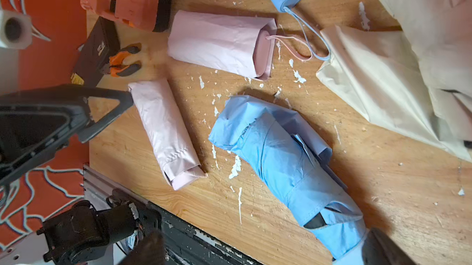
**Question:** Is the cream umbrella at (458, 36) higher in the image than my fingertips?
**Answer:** Yes

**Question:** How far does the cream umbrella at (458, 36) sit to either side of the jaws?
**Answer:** 12.3 centimetres right

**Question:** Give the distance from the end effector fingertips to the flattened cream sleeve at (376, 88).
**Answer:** Roughly 16.7 centimetres

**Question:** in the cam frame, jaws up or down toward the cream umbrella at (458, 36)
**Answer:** Up

